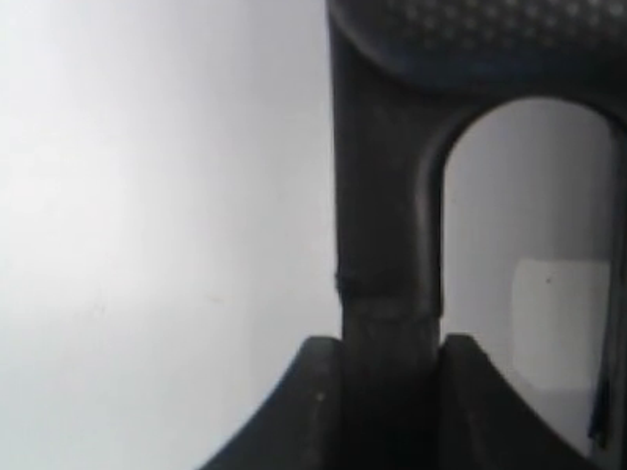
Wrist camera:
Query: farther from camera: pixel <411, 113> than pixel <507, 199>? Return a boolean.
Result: False
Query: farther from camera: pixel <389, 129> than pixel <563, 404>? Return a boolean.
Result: False
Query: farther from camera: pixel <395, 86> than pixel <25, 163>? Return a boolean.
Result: False
